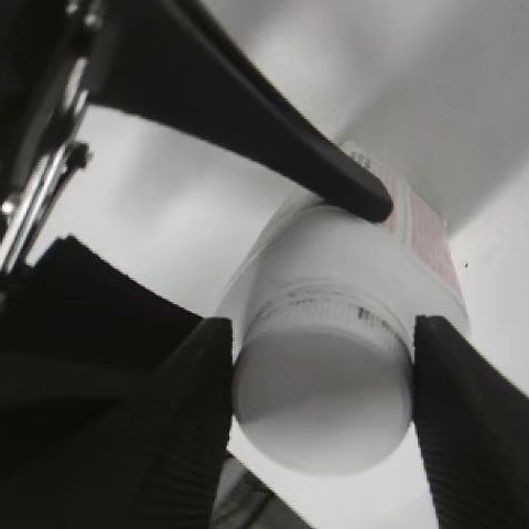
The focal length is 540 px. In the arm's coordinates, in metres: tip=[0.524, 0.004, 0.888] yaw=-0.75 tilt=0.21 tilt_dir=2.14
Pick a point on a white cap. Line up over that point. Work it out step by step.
White cap: pixel (323, 396)
Spot straight below the gripper: (325, 357)
Error right in the picture ≈ 0.001 m
Error up in the picture ≈ 0.000 m
Picture right, in the arm's axes = (cos(yaw), sin(yaw)) = (cos(-0.75), sin(-0.75)) = (0.732, -0.682)
Picture up, in the arm's axes = (-sin(yaw), cos(yaw)) = (0.682, 0.732)
Move = error right * picture right + error up * picture up = 0.001 * (0.732, -0.682) + 0.000 * (0.682, 0.732) = (0.001, -0.001) m
New position = tip + move = (0.524, 0.004) + (0.001, -0.001) = (0.525, 0.003) m
Distance to move = sqrt(0.001^2 + (-0.001)^2) = 0.001 m
Lined up already (within 0.02 m)? 0.001 < 0.02, so yes
